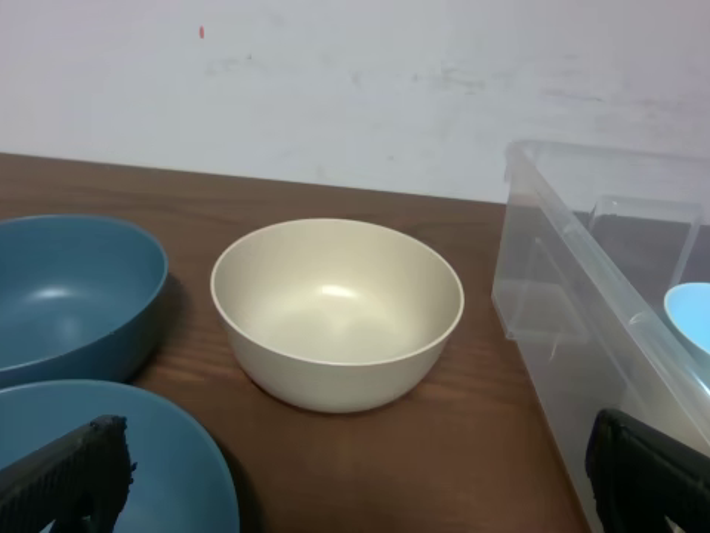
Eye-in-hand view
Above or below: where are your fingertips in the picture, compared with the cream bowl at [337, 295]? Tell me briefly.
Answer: The fingertips appear below the cream bowl at [337, 295] in the picture.
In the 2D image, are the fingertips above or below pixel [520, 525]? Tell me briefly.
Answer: In the 2D image, the fingertips are above pixel [520, 525].
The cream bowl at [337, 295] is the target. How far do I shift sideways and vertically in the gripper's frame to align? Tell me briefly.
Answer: Move 0.9 cm to the left and 11.9 cm down.
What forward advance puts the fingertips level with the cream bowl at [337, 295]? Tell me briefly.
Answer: I'd say 26.9 cm.
